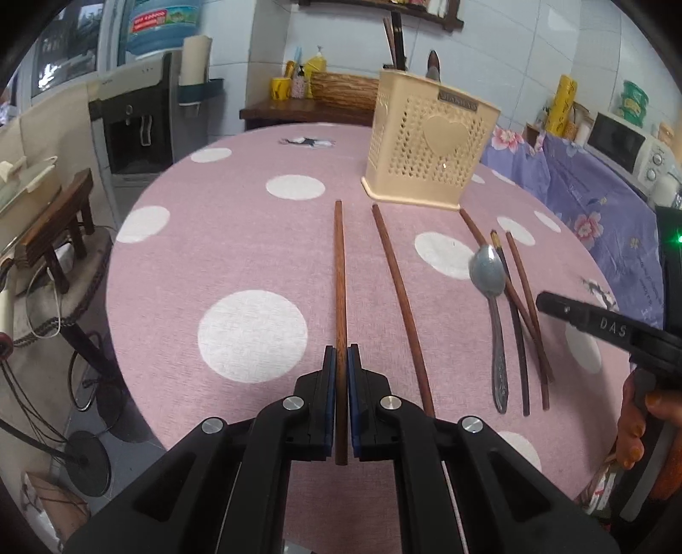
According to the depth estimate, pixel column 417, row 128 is 9in from the camera.
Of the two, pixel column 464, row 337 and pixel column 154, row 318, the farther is pixel column 464, row 337.
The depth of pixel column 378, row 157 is 11in.
